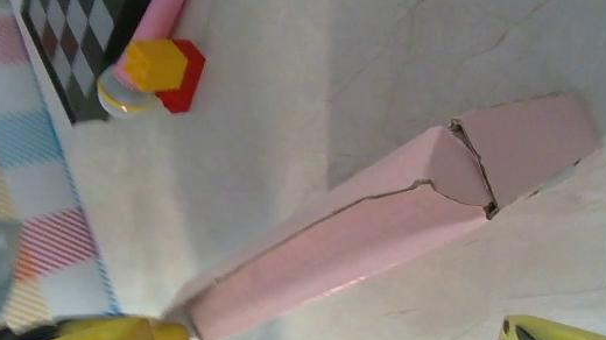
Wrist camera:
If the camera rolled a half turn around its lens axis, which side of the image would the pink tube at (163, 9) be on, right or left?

right

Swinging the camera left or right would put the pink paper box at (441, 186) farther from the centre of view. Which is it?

left

